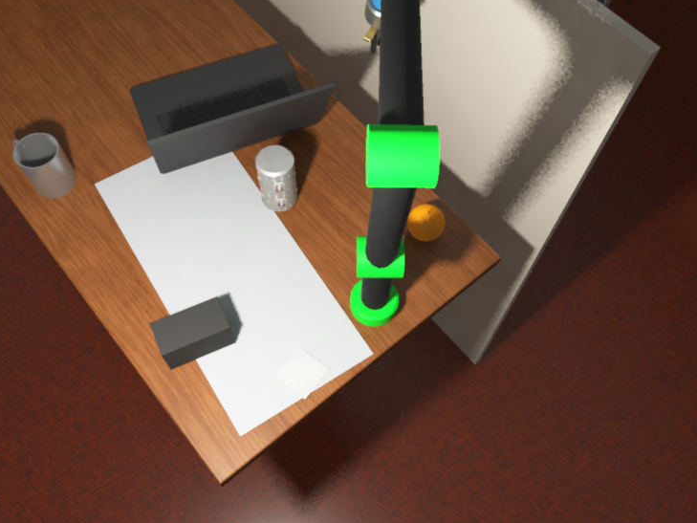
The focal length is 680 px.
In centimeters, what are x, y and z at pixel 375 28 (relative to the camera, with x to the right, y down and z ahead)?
(4.3, -37.4, 109.5)

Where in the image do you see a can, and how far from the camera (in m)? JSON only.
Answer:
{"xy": [276, 177], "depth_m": 1.159}

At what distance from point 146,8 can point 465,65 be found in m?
0.729

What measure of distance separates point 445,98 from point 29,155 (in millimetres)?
784

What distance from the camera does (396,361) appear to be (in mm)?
2024

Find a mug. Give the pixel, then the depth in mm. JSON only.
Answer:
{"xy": [48, 175], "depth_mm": 1211}

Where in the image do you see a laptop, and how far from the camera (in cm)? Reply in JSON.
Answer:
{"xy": [222, 98], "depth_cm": 136.4}

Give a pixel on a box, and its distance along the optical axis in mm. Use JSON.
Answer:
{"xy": [192, 333], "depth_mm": 1074}

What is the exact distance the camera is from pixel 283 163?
1.163 metres

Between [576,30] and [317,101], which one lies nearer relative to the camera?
[576,30]

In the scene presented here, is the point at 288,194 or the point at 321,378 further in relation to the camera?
the point at 288,194

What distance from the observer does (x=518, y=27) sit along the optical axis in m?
1.064

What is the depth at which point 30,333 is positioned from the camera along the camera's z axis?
204.7 centimetres

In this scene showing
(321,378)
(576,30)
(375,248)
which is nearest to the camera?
(375,248)

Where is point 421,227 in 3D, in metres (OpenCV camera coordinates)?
(0.128, -0.060, 1.194)

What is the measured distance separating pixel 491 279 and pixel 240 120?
0.762 metres

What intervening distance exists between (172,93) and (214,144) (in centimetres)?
21.8

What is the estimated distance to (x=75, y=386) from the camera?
1.974m

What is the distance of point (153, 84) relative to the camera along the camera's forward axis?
137.9 centimetres

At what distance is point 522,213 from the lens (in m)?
1.357

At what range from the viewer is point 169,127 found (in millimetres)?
1331
